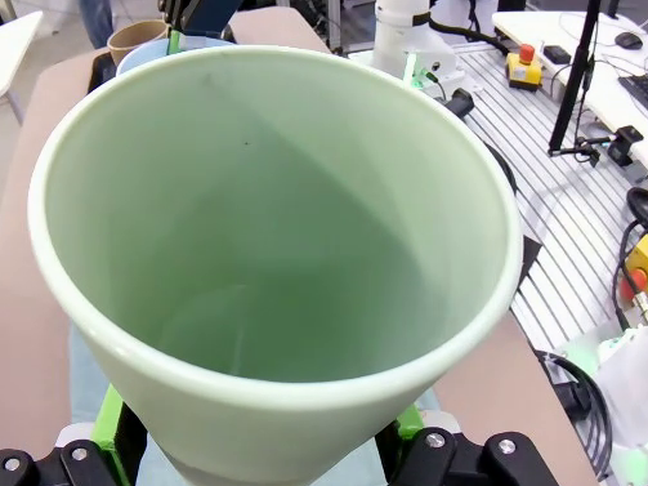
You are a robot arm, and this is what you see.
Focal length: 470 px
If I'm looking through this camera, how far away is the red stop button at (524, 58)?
38.4 in
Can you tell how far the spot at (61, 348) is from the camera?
17.5 in
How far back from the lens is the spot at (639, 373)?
17.3 in
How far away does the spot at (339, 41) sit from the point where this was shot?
93.4 in
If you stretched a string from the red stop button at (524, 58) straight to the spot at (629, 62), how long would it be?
14.2 in
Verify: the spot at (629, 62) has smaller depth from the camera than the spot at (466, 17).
yes
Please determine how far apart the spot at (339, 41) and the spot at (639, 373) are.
90.9 in
